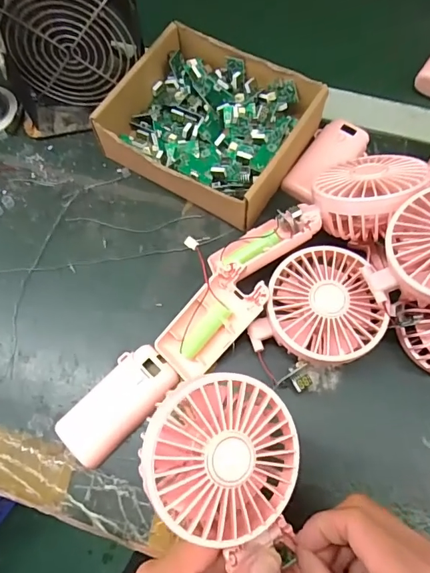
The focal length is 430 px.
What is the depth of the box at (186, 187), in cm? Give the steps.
Opposite edges: (124, 76), (292, 167)
Physical span ≈ 17.7 cm
Span in the image = √((292 − 124)² + (167 − 76)²) = 191 px
Depth = focal length × physical span / span in the image = 430 × 17.7 / 191 = 39.8 cm
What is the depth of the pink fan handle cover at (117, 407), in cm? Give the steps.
Opposite edges: (160, 357), (69, 452)
Physical span ≈ 9.9 cm
Span in the image = √((160 − 69)² + (452 − 357)²) = 132 px
Depth = focal length × physical span / span in the image = 430 × 9.9 / 132 = 32.2 cm
